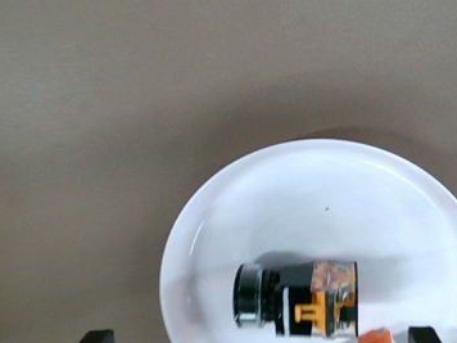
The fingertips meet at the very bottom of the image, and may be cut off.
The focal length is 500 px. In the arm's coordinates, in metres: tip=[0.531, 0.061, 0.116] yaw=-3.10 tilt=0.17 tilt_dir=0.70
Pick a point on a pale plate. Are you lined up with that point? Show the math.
Pale plate: at (295, 202)
Spot straight below the gripper: (301, 215)
Offset right in the image ≈ -0.004 m
Offset up in the image ≈ 0.008 m
Image right, in the arm's axes = (cos(yaw), sin(yaw)) = (cos(-3.10), sin(-3.10)) = (-0.999, -0.042)
Image up, in the arm's axes = (-sin(yaw), cos(yaw)) = (0.042, -0.999)
Move = offset right × image right + offset up × image up = -0.004 × (-0.999, -0.042) + 0.008 × (0.042, -0.999) = (0.004, -0.008) m
Target = tip + move = (0.531, 0.061) + (0.004, -0.008) = (0.535, 0.053) m
Distance to move = √(0.004² + (-0.008)²) = 0.009 m
Lined up (within 0.02 m)? 0.009 < 0.02, so yes
